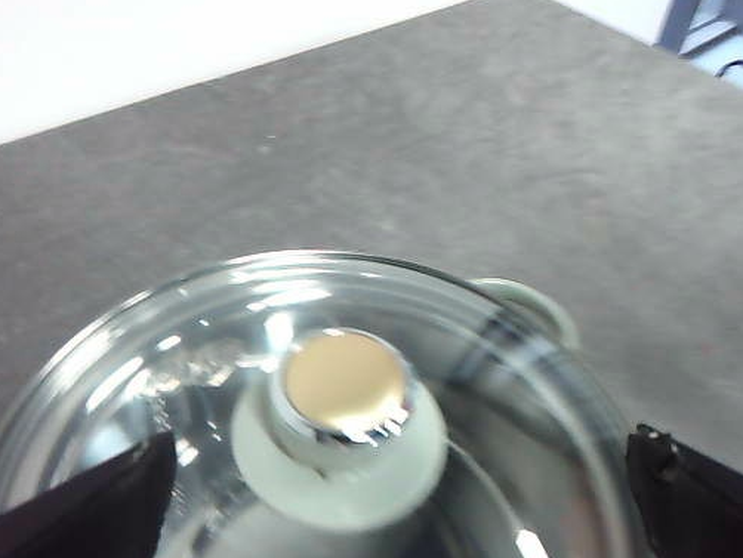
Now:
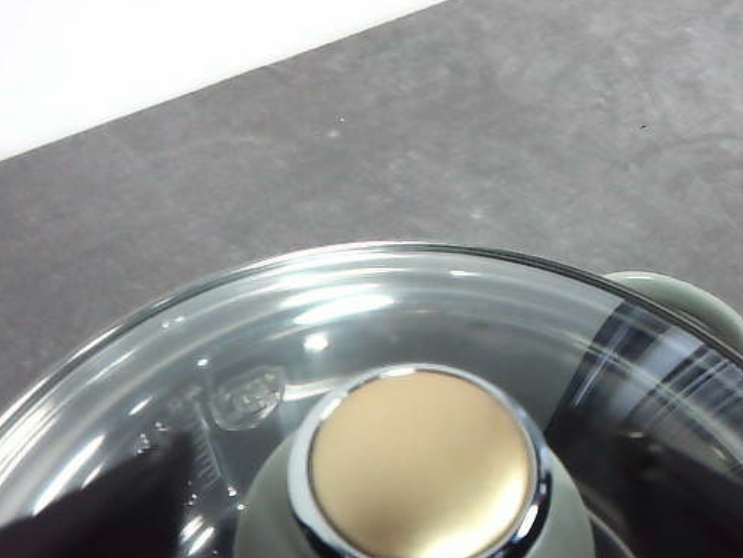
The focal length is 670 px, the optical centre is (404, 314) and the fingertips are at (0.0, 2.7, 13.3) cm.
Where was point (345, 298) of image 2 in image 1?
[288, 290]
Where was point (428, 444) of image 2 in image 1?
[349, 371]
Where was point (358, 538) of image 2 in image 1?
[309, 415]
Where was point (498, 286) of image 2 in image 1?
[397, 285]
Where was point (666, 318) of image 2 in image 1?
[509, 311]
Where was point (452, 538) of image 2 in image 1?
[359, 416]
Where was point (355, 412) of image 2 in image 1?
[310, 352]
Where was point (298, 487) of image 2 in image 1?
[276, 391]
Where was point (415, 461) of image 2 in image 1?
[342, 379]
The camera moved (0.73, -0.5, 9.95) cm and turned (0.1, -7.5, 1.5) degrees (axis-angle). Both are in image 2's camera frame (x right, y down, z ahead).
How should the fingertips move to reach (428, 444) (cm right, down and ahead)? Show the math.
Match in image 1: (349, 371)
Lens distortion: small
Corrected for the turn = (349, 371) rotated by (-0.1, 7.5, -1.5) degrees = (438, 372)
Disparity in y = 372 - 444 = -72 px
Pixels from centre = 372 - 314 = 58 px
Depth = (focal length * move down - pixels from centre * move ahead) / disparity = (670 * (-0.5) - 58 * 9.95) / (-72) = (-335 - 577.1) / (-72) = -912.1 / (-72) = 12.7 cm
Right of the camera = (x - centre x) * depth / focal length = (428 - 404) * 12.7 / 670 = 0.5 cm
Down from the camera = (y - centre y) * depth / focal length = (444 - 314) * 12.7 / 670 = 2.5 cm
From the fingertips = (right, down, depth) - fingertips = (0.5, 2.5, 12.7) - (0.0, 2.7, 13.3) = (0.5, -0.2, -0.6) cm
Would closing now pinch that exact spot? yes
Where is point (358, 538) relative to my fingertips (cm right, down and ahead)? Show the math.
Match in image 1: (309, 415)
Lens distortion: small
Corrected for the turn = (309, 415) rotated by (-0.1, 7.5, -1.5) degrees = (400, 417)
Disparity in y = 417 - 538 = -121 px
Pixels from centre = 417 - 314 = 103 px
Depth = (focal length * move down - pixels from centre * move ahead) / disparity = (670 * (-0.5) - 103 * 9.95) / (-121) = (-335 - 1024.85) / (-121) = -1359.85 / (-121) = 11.2 cm
Right of the camera = (x - centre x) * depth / focal length = (358 - 404) * 11.2 / 670 = -0.8 cm
Down from the camera = (y - centre y) * depth / focal length = (538 - 314) * 11.2 / 670 = 3.7 cm
From the fingertips = (right, down, depth) - fingertips = (-0.8, 3.7, 11.2) - (0.0, 2.7, 13.3) = (-0.8, 1.0, -2.1) cm
Would closing now pinch that exact spot? yes
